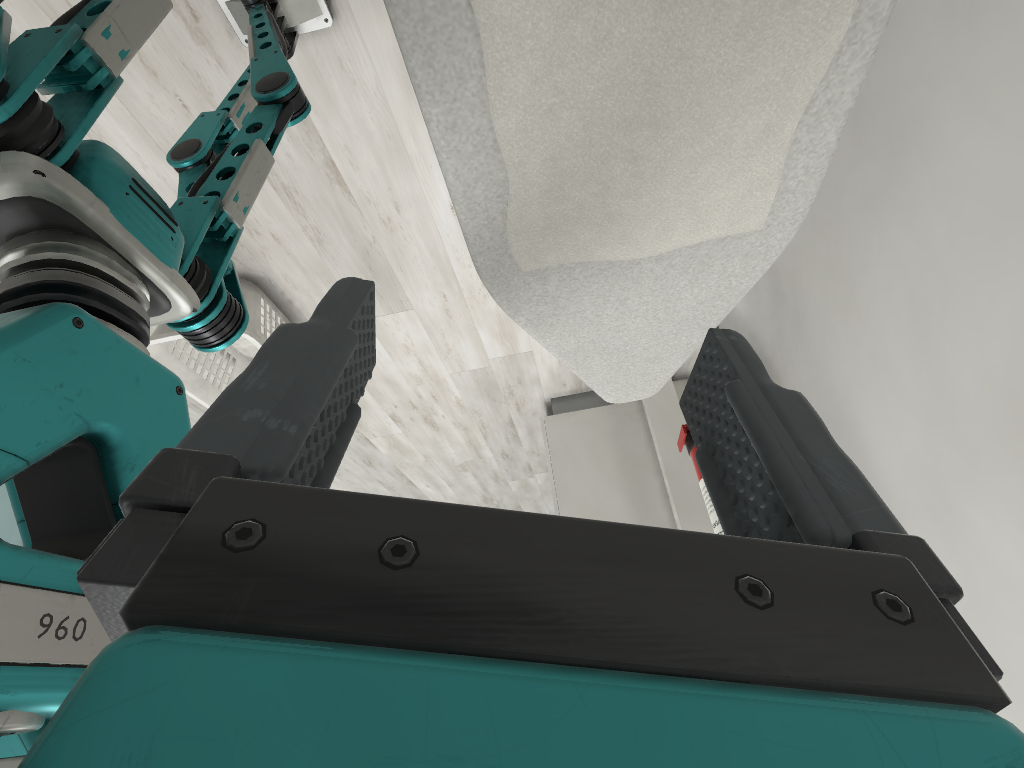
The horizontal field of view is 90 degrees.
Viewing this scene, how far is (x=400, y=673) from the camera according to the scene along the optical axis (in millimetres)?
49

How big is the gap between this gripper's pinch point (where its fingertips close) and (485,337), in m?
2.02

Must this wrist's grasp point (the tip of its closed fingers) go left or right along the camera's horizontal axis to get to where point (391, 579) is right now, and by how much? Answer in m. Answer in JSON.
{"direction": "left", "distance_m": 0.021}

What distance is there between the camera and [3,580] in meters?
0.30

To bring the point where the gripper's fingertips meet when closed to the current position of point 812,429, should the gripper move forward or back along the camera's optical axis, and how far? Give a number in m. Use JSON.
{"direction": "back", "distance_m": 0.042}

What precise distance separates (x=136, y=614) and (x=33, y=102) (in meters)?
0.60

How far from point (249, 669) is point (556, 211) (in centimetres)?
52.1

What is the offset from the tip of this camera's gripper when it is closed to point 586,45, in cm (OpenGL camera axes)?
(4.9, 24.6, -23.7)

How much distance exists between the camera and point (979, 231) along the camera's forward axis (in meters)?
0.46

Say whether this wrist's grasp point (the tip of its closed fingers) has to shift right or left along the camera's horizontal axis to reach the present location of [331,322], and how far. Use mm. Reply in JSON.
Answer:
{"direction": "left", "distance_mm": 49}

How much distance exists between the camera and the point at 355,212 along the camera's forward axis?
1553 millimetres

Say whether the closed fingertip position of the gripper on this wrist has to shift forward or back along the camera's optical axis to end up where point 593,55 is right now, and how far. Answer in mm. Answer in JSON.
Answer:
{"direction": "forward", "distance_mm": 244}

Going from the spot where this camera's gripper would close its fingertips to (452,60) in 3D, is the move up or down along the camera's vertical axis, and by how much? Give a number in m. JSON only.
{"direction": "up", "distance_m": 0.234}

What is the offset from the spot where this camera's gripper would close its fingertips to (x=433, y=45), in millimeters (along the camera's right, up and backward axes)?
(-65, 238, -226)

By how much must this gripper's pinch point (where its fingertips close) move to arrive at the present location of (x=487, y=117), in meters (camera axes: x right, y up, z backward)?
(-0.028, 0.212, -0.278)

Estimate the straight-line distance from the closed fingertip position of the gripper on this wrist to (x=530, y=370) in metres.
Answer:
2.27

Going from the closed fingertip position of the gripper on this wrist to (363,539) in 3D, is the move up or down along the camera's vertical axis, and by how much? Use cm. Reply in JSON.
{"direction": "down", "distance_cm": 3.0}

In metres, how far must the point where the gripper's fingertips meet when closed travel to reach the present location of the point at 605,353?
0.62

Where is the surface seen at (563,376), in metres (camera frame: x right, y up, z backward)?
(0.251, 0.037, -2.504)

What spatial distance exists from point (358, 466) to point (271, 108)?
2.60 meters
